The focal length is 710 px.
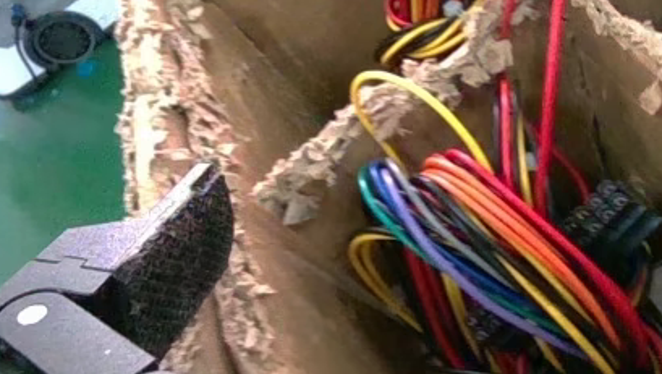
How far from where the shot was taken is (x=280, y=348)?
0.528ft

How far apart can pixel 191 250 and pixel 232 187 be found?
5.1cm

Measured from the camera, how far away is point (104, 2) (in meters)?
1.791

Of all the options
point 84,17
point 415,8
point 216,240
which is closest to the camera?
point 216,240

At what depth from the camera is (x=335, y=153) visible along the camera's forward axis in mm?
173

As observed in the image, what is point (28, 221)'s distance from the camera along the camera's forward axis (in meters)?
1.651

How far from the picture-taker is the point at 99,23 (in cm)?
181.1

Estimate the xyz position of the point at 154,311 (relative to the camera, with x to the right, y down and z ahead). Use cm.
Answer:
(-2.8, 2.0, 12.1)

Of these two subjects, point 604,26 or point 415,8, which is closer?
point 604,26

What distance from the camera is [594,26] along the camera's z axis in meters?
0.151

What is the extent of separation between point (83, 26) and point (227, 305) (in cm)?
177.6

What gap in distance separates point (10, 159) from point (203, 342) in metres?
1.799

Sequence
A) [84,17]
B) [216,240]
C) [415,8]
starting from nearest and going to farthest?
[216,240] → [415,8] → [84,17]

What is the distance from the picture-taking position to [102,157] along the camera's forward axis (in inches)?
63.70

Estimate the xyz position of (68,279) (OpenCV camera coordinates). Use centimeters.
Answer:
(-3.8, 1.3, 11.0)

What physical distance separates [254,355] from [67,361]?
7.0 cm

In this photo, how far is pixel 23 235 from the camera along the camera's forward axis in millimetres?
1637

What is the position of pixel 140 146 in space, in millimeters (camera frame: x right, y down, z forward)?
(-47, -10, 181)

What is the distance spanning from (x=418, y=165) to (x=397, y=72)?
0.146ft

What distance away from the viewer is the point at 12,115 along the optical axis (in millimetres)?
1877

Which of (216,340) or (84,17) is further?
(84,17)

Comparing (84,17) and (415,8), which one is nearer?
(415,8)

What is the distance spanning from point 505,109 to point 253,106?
0.090m
